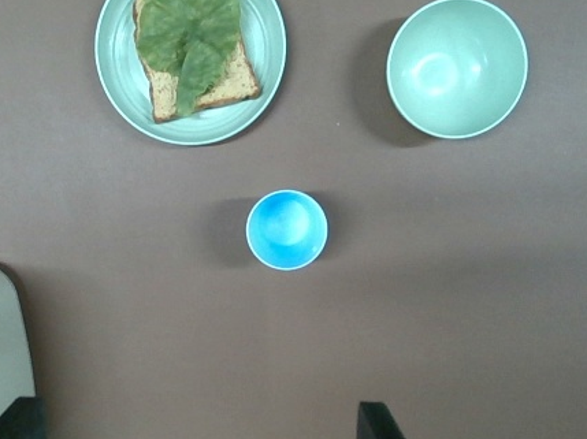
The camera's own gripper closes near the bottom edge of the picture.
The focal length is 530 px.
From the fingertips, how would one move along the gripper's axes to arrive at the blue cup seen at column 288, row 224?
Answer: Right: 67 mm, up: 31 mm and forward: 423 mm
